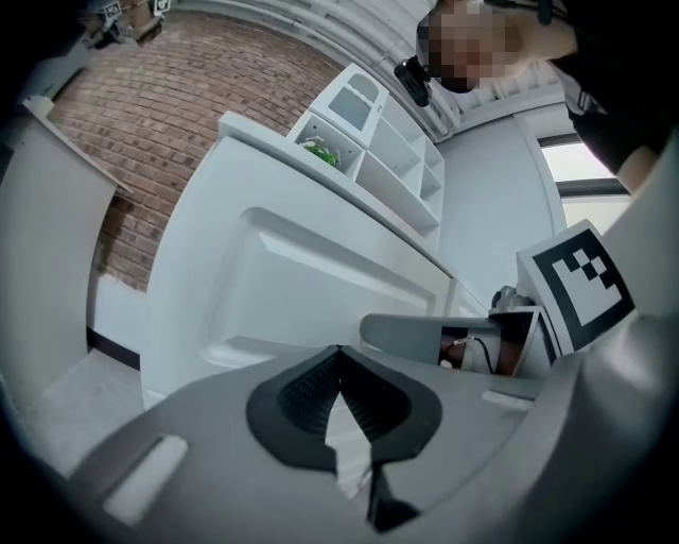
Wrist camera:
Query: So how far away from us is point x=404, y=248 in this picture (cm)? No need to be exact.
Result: Close to 20 centimeters.
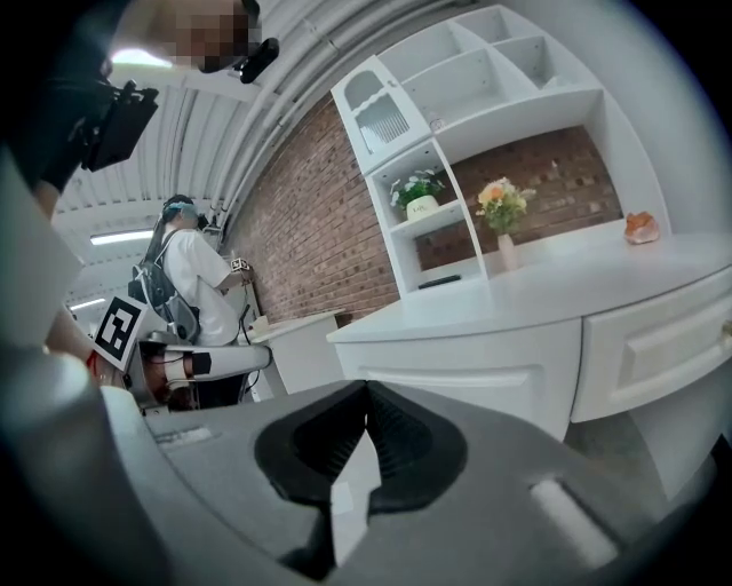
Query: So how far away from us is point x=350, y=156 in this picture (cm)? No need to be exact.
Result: Close to 96 centimeters.
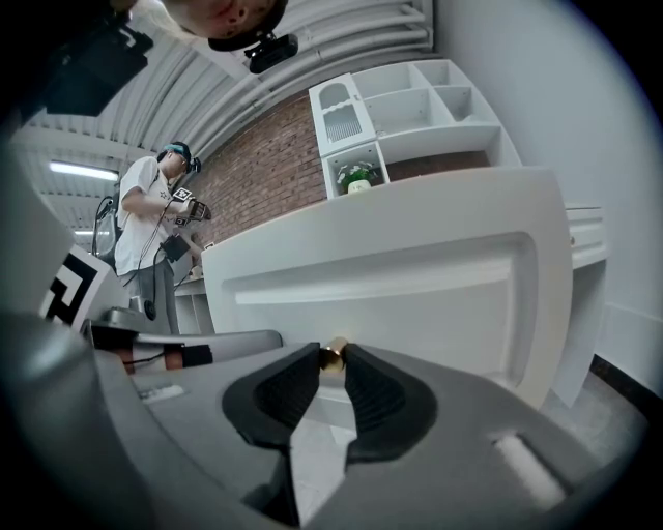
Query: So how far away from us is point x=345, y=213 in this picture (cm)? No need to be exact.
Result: Close to 10 centimeters.
